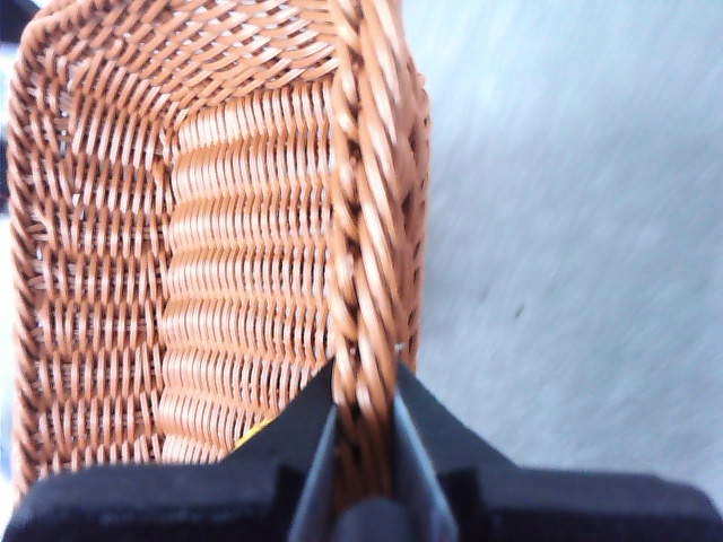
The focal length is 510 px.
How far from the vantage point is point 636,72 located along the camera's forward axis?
13.06 inches

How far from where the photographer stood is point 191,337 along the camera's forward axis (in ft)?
0.805

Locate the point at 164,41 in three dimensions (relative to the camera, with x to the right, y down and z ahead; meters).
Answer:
(-0.087, -0.096, 0.216)

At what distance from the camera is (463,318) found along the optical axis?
323 millimetres

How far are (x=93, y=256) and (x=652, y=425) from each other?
0.942 ft

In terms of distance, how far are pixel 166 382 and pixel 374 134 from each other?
0.197 meters

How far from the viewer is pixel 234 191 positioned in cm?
23.7

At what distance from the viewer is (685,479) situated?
0.245 m

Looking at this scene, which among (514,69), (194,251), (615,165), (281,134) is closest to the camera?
(281,134)

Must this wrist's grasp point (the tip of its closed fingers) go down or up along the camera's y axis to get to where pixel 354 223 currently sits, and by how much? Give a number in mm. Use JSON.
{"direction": "up", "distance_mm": 36}

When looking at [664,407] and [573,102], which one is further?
[573,102]

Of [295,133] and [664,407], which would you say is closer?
[295,133]

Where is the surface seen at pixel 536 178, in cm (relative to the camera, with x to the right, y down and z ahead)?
(10.9, -6.0, 33.6)

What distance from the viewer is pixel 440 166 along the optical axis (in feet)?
1.222

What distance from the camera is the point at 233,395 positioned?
8.78 inches

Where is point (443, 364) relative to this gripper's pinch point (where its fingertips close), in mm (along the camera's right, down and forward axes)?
(46, 33, 184)

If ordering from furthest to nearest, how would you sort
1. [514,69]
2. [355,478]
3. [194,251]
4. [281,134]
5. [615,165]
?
[514,69] → [615,165] → [194,251] → [281,134] → [355,478]

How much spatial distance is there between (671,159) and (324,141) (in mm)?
218

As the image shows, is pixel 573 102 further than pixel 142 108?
Yes

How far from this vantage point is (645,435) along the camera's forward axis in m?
0.258

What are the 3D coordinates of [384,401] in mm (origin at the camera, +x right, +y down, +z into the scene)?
(3, 27, 105)

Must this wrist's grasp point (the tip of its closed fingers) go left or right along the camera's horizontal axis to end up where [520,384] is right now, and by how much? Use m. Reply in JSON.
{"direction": "right", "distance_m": 0.086}

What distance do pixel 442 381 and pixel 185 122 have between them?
206mm

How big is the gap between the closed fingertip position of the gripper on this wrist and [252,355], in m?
0.099

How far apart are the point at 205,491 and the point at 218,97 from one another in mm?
222

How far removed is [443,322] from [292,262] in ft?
0.478

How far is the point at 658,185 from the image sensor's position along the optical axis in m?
0.301
